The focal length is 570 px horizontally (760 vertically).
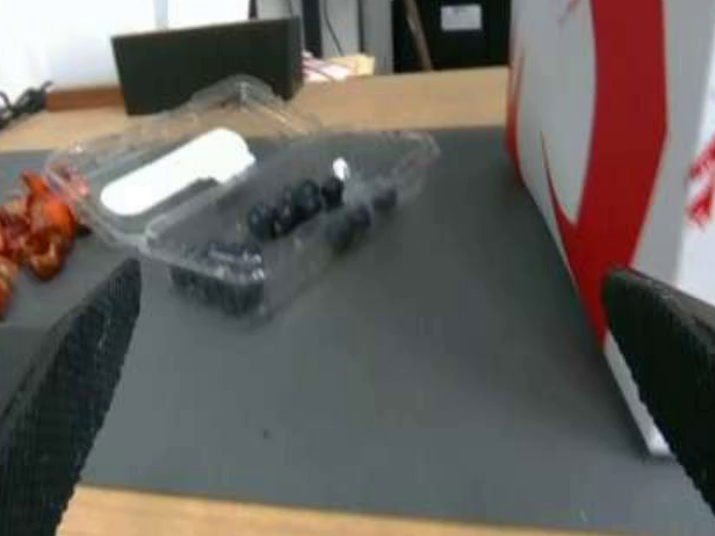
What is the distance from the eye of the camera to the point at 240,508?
0.211 meters

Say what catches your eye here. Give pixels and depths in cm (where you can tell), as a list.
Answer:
- takeout box (248,194)
- delivery bag (692,65): 17.5 cm

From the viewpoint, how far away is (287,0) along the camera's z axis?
1.259 metres

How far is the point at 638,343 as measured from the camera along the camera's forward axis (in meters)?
0.114

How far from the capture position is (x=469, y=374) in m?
0.261

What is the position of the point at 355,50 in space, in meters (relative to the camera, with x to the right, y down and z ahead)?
(-0.007, -0.527, 1.824)

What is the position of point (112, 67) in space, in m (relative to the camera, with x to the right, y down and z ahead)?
(-0.356, -0.217, 0.791)

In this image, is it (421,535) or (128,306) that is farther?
(421,535)

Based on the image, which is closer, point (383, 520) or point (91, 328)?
point (91, 328)

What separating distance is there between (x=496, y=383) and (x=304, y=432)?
86 millimetres

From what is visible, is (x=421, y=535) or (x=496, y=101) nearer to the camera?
(x=421, y=535)

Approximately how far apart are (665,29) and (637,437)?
0.112m

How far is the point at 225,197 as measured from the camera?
1.427ft

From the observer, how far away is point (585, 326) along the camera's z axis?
0.282 meters

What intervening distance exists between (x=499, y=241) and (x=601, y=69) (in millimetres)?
138

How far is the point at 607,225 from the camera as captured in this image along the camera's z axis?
0.233m

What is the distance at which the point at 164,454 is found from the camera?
0.235 meters

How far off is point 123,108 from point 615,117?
70.3cm
